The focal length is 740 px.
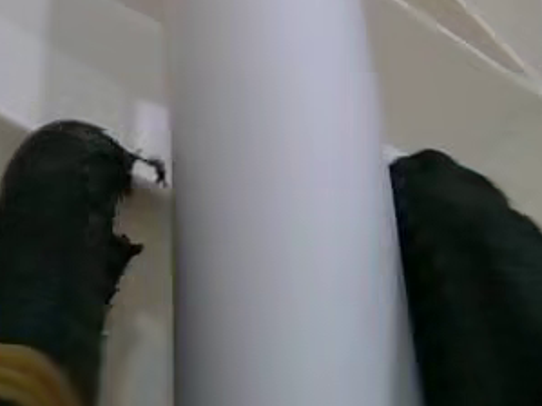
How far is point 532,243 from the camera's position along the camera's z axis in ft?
0.247

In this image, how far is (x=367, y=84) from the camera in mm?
97

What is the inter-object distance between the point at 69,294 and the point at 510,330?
0.126 feet

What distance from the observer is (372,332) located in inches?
2.98

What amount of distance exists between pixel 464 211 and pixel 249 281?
2.3 centimetres

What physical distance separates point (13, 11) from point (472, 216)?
0.105m

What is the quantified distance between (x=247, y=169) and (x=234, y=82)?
0.043 feet

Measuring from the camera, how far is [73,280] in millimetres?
65

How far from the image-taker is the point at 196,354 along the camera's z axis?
0.077 m

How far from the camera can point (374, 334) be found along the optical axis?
0.249 feet

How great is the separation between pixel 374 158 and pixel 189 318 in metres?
0.029

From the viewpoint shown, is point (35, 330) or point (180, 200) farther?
point (180, 200)

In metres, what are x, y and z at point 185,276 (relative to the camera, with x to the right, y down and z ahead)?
(-0.010, 0.008, 0.083)

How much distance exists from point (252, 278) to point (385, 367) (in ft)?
0.051

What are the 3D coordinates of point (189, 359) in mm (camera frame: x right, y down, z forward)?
(-9, 16, 78)

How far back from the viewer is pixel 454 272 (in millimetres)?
73

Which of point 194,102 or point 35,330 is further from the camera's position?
point 194,102

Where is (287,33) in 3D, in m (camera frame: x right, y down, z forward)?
(0.002, -0.021, 0.092)

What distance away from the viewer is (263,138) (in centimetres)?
8.4

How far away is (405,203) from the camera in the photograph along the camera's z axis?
0.084 meters
